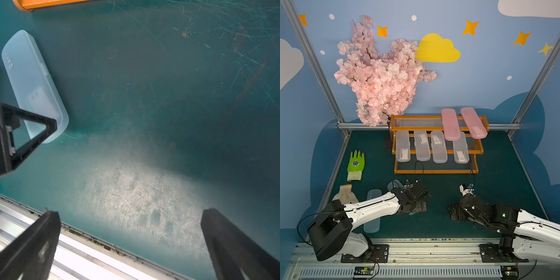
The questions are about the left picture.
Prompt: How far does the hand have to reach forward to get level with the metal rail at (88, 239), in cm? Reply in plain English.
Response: In the pointing direction, the distance still to close between the jaws and the metal rail at (88, 239) is 8 cm.

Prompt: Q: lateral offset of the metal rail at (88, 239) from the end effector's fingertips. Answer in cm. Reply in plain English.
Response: The arm's lateral step to align the jaws with the metal rail at (88, 239) is 6 cm left.

